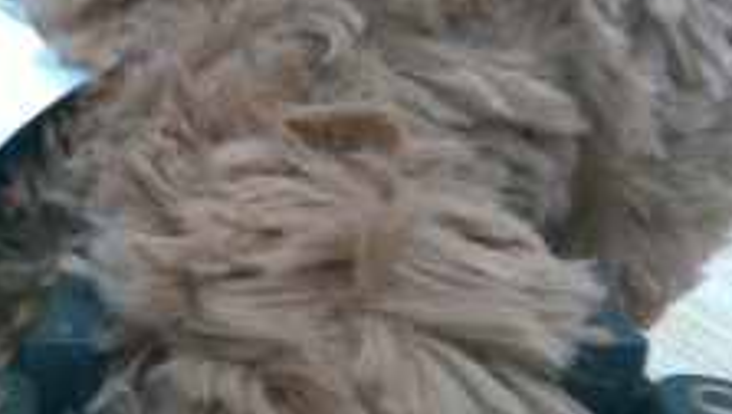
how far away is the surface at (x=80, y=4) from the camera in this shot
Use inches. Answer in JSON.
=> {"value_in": 3}
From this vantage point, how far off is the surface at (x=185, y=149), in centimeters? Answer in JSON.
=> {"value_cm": 8}
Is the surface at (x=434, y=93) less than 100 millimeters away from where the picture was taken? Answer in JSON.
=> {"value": true}
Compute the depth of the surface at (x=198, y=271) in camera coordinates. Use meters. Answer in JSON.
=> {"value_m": 0.07}
